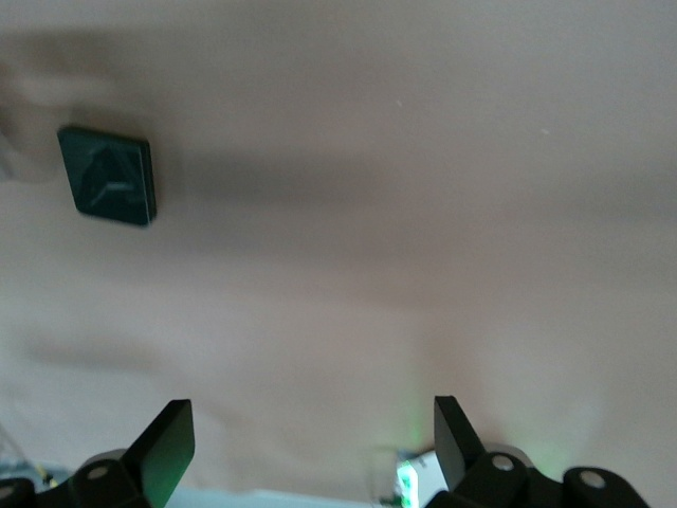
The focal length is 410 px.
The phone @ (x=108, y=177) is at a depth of 13.9in.
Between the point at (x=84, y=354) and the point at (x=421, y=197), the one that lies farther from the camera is the point at (x=84, y=354).
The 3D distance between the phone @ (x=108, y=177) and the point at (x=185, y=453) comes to 11.5in.
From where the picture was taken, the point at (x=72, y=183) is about 14.3in away.
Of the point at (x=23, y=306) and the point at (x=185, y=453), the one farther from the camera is the point at (x=23, y=306).
